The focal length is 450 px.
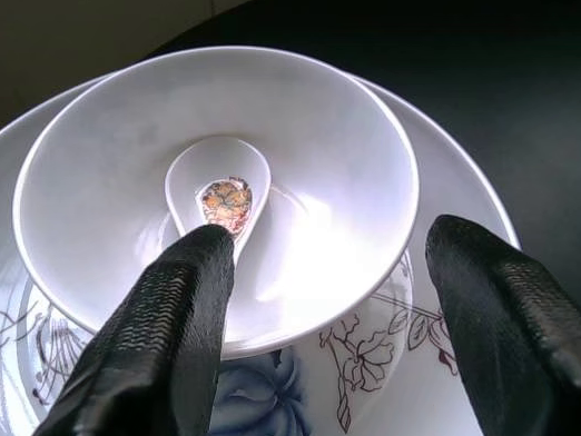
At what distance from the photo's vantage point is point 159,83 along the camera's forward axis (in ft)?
0.526

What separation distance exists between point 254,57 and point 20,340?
0.129 metres

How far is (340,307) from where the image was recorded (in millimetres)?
112

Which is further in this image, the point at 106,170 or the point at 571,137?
the point at 571,137

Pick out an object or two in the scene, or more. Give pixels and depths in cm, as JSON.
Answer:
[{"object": "white spoon", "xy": [215, 192], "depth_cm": 17.4}]

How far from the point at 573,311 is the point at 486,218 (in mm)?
99

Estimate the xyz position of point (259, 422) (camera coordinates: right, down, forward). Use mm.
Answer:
(-10, 64, 143)

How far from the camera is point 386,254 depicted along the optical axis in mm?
126

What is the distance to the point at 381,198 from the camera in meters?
0.147

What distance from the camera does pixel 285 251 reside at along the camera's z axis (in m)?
0.166

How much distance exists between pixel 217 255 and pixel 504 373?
2.18 inches

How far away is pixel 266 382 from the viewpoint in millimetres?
147

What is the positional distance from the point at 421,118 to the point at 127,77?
11.4 centimetres

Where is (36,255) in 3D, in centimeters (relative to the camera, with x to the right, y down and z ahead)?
(-7.1, 1.0, 12.6)

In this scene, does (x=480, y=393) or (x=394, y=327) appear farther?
(x=394, y=327)

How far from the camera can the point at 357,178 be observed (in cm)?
16.0

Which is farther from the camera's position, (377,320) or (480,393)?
(377,320)

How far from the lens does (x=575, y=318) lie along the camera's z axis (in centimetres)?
6.3
